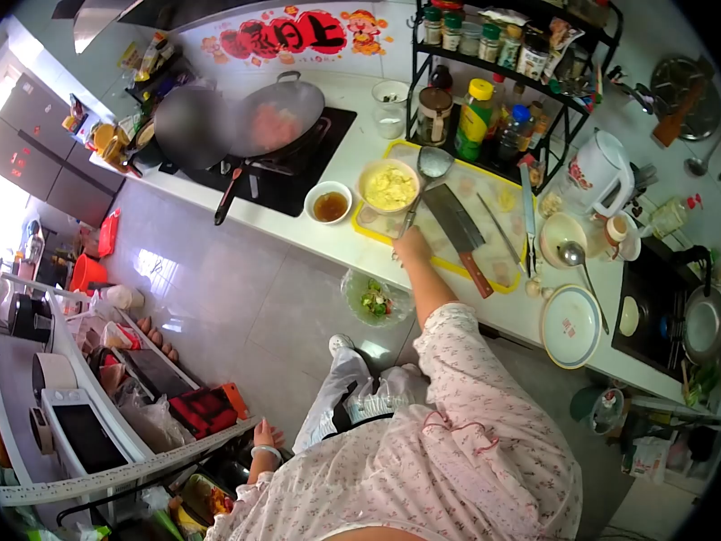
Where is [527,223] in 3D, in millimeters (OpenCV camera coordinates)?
(429, -118, 609)

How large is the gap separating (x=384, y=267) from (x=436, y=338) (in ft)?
1.07

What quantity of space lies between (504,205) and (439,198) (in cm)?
17.6

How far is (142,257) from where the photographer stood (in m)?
3.30

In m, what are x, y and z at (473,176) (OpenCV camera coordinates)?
(0.301, -0.248, 0.662)

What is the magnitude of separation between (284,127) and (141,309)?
6.112 ft

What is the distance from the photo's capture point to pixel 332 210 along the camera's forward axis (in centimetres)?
67.2

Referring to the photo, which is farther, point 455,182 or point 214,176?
point 214,176

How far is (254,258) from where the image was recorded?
5.030 ft

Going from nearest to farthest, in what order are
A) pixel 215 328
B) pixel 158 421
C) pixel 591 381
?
1. pixel 158 421
2. pixel 591 381
3. pixel 215 328

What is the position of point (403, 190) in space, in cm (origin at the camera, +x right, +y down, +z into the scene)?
(9.9, -18.4, 61.3)

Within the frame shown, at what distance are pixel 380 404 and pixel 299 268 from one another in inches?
43.85

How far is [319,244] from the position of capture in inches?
27.51

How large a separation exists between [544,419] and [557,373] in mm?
1431

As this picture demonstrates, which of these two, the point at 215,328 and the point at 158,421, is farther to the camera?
the point at 215,328

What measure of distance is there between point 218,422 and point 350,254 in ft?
3.64

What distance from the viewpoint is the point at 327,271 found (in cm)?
145.6

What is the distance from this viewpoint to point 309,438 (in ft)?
1.49

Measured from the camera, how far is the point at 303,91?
638mm

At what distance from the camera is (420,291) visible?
458 mm

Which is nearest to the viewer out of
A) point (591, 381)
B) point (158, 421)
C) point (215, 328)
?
point (158, 421)

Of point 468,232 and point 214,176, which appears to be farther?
point 214,176

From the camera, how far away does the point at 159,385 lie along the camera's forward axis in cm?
101.1
